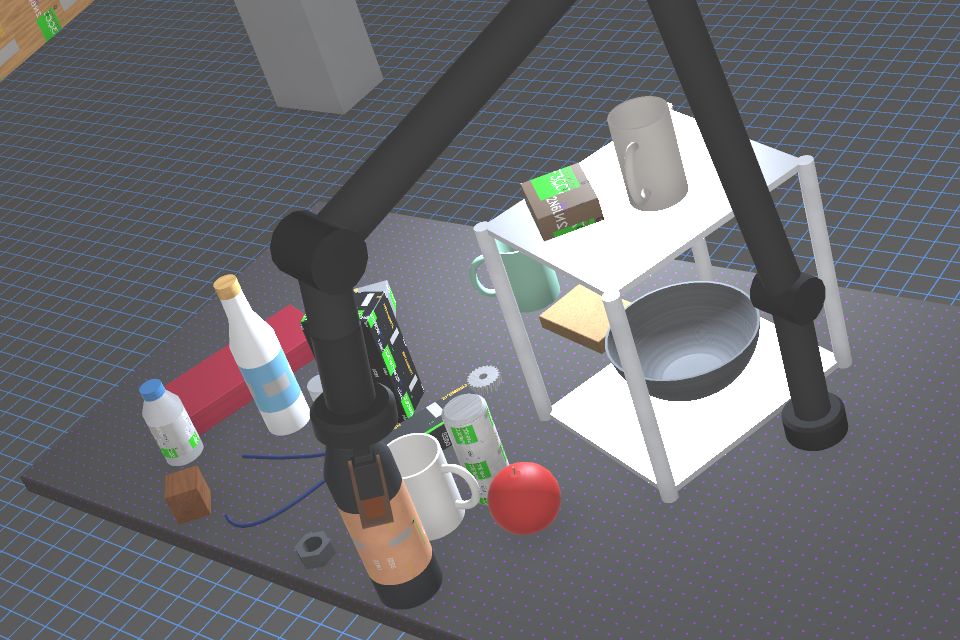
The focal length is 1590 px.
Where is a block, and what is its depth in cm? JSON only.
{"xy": [187, 495], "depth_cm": 196.7}
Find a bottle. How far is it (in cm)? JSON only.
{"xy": [262, 362], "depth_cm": 200.7}
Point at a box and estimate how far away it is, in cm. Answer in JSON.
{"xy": [579, 318], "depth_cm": 205.9}
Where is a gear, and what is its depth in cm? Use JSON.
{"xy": [484, 380], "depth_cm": 202.6}
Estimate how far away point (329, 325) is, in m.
1.265
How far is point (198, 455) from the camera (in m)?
2.092
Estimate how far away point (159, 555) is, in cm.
322.0
